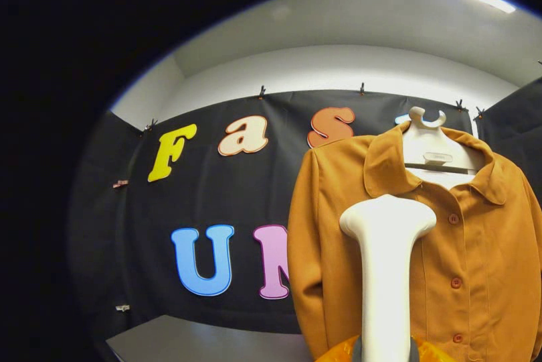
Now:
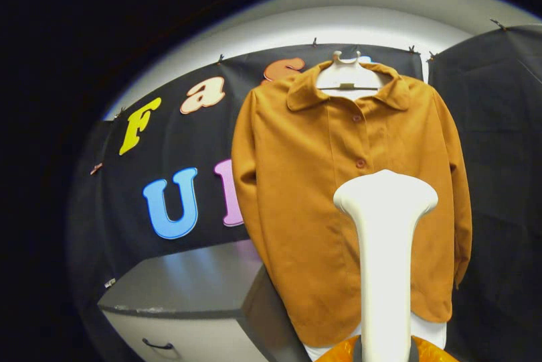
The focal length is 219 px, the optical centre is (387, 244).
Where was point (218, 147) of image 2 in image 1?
[259, 209]
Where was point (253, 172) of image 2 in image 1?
[318, 281]
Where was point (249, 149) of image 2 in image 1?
[313, 245]
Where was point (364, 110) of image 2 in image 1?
[462, 207]
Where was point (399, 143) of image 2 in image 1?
[497, 252]
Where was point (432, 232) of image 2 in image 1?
[518, 347]
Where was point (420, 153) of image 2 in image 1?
[516, 263]
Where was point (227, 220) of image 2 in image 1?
[265, 292]
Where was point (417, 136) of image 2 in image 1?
[514, 242]
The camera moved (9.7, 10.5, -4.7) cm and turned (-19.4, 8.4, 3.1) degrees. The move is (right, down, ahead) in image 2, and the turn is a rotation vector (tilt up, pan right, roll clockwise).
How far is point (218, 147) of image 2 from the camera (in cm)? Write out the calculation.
Match in image 1: (259, 209)
Lens distortion: too large to triangulate
Depth by eye ≈ 58.9 cm
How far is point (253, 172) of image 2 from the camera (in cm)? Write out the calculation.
Match in image 1: (318, 281)
Lens distortion: too large to triangulate
Depth by eye ≈ 29.8 cm
